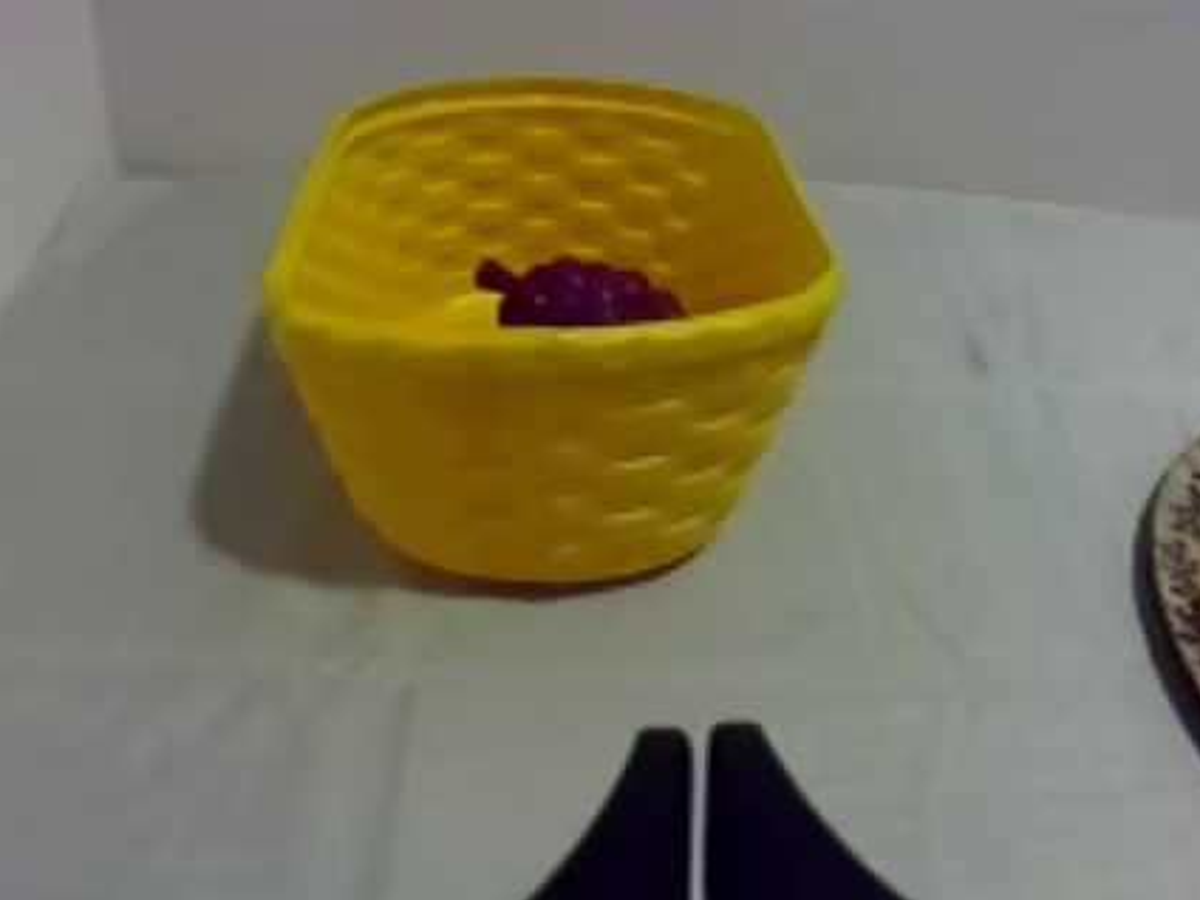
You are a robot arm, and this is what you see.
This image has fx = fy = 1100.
The yellow basket is approximately 17.1 centimeters in width.
